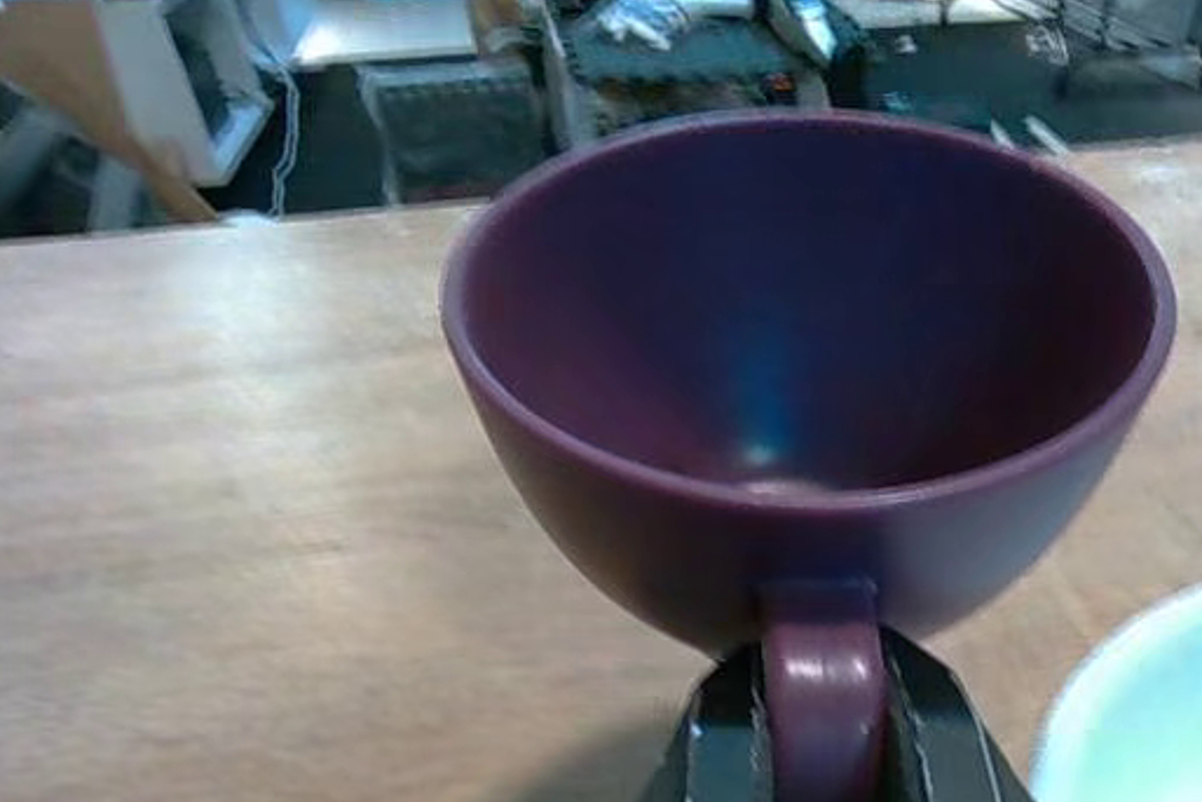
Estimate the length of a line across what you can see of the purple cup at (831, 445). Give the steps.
True size ≈ 8.5 cm
Edge pixels: (483, 212), (1020, 571)
Apparent size = sqrt((1020 - 483)^2 + (571 - 212)^2) = 646 px
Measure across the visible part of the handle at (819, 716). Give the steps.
True size ≈ 1.1 cm
Edge pixels: (769, 716), (884, 716)
Apparent size = 884 - 769 = 115 px
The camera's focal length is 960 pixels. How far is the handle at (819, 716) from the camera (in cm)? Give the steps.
Distance from the camera = focal length * true size / apparent size = 960 * 1.1 / 115 = 9.2 cm
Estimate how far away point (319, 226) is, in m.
0.410
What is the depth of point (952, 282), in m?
0.154
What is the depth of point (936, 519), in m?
0.094
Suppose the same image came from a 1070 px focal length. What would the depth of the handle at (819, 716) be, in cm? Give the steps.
Distance from the camera = focal length * true size / apparent size = 1070 * 1.1 / 115 = 10.2 cm
